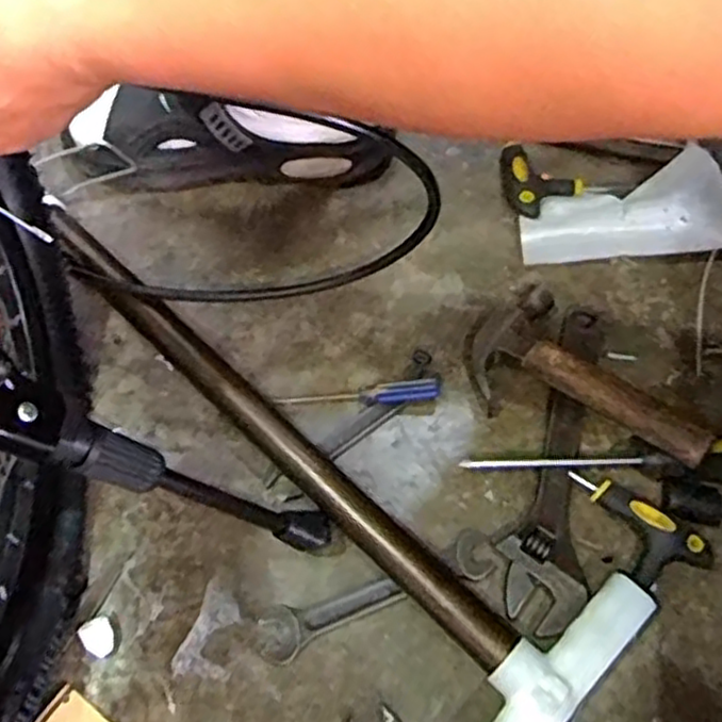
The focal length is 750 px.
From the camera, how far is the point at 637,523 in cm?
50.1

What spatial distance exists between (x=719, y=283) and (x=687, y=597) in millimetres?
250

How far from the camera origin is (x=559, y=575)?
1.583 feet

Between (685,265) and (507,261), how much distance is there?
140 millimetres

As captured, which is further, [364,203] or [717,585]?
[364,203]

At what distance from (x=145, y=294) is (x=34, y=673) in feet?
0.857

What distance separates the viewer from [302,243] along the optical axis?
620 mm

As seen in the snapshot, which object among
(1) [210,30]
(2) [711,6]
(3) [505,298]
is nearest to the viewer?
(2) [711,6]

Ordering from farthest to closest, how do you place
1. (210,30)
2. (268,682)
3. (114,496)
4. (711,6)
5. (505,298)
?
(505,298)
(114,496)
(268,682)
(210,30)
(711,6)

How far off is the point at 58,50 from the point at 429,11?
14.6 centimetres

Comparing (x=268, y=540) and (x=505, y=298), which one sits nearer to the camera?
(x=268, y=540)

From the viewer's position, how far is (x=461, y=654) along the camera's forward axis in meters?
0.472

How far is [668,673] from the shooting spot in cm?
46.8

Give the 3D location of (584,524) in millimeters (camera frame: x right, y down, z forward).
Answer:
(150, 110, 506)

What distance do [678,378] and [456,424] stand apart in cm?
16.8

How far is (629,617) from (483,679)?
0.096 metres

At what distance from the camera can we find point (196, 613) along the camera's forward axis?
49.1 cm

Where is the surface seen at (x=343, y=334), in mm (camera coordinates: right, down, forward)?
(-14, -20, 581)

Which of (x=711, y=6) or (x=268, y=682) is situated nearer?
(x=711, y=6)

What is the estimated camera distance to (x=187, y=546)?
509 millimetres

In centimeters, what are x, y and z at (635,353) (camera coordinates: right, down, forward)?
(20.7, -0.6, 57.1)

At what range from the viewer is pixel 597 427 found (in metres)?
0.549

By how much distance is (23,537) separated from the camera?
47.3cm
